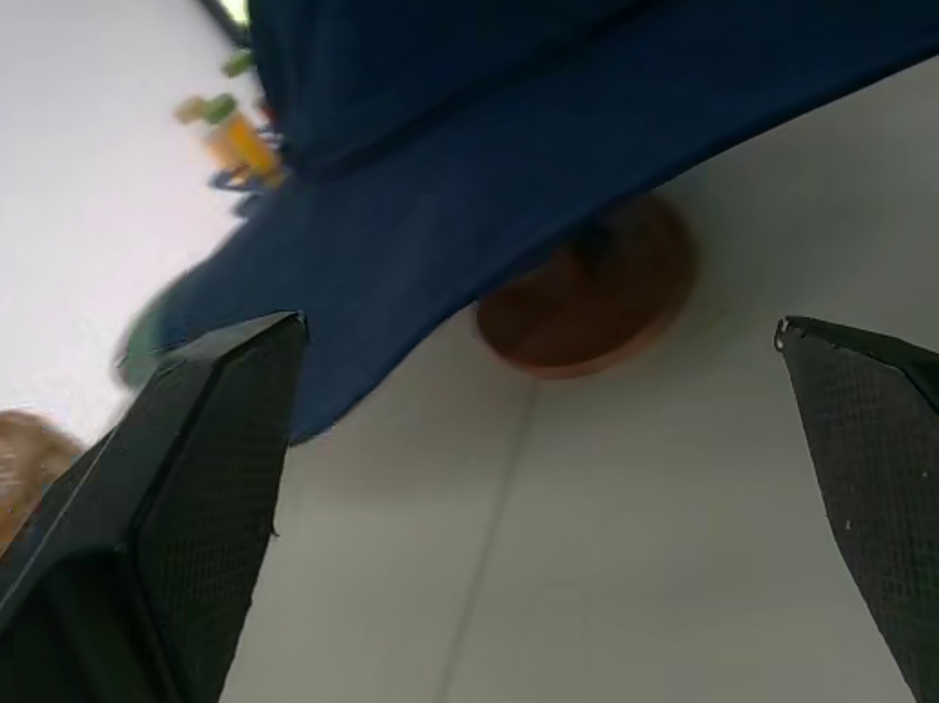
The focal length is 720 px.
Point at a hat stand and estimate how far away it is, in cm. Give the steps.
Position in the image: (526, 317)
Edge pixels: (509, 361), (688, 235)
Size in pixels = √((688 - 509)² + (361 - 235)²) = 219 px
Real size ≈ 11.6 cm
Depth = focal length · real size / size in pixels = 720 · 11.6 / 219 = 38.1 cm
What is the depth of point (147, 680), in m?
0.06
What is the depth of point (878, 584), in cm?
8.1
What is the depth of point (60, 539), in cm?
5.7
